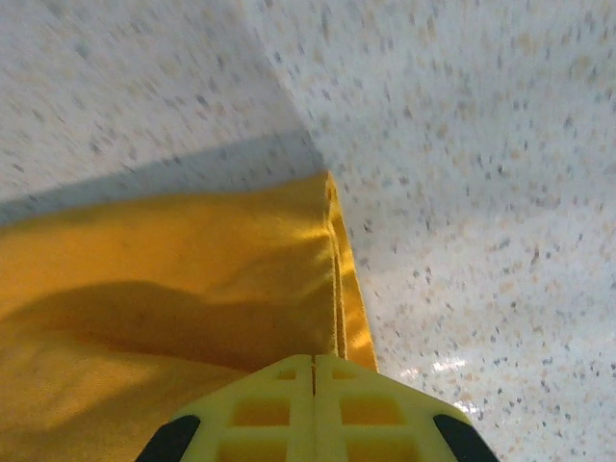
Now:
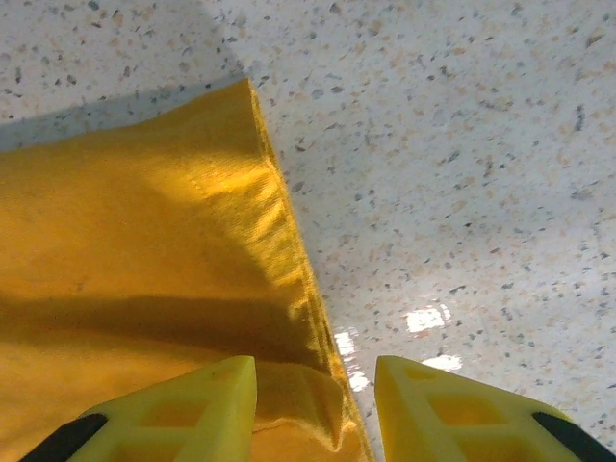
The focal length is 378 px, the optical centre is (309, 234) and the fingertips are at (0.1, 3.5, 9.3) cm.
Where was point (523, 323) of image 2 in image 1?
[560, 396]
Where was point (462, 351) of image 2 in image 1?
[501, 417]
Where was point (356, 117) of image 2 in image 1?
[419, 206]
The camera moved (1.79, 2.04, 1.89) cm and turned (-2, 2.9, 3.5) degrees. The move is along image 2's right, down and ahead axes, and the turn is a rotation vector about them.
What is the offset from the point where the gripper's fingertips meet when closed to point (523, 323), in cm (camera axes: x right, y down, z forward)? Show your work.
Match in image 1: (560, 396)
Lens distortion: small
With the camera's turn undone = (560, 396) rotated by (2, -2.9, -3.5) degrees = (539, 362)
Shift in y = 362 - 323 = 39 px
Pixels from centre = 362 - 234 = 128 px
Depth = (focal length * move down - pixels from centre * move ahead) / shift = (378 * 2.04 - 128 * 1.89) / 39 = (771.12 - 241.92) / 39 = 529.2 / 39 = 13.6 cm
Right of the camera = (x - centre x) * depth / focal length = (523 - 309) * 13.6 / 378 = 7.7 cm
Down from the camera = (y - centre y) * depth / focal length = (323 - 234) * 13.6 / 378 = 3.2 cm
Offset = (right, down, depth) - fingertips = (7.7, 3.2, 13.6) - (0.1, 3.5, 9.3) = (7.6, -0.3, 4.3) cm
Between the fingers? no
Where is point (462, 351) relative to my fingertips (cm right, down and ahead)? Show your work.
Match in image 1: (501, 417)
Lens distortion: small
With the camera's turn undone = (501, 417) rotated by (2, -2.9, -3.5) degrees = (485, 386)
Shift in y = 386 - 351 = 35 px
Pixels from centre = 386 - 234 = 152 px
Depth = (focal length * move down - pixels from centre * move ahead) / shift = (378 * 2.04 - 152 * 1.89) / 35 = (771.12 - 287.28) / 35 = 483.84 / 35 = 13.8 cm
Right of the camera = (x - centre x) * depth / focal length = (462 - 309) * 13.8 / 378 = 5.6 cm
Down from the camera = (y - centre y) * depth / focal length = (351 - 234) * 13.8 / 378 = 4.3 cm
Offset = (right, down, depth) - fingertips = (5.6, 4.3, 13.8) - (0.1, 3.5, 9.3) = (5.5, 0.8, 4.5) cm
Between the fingers? no
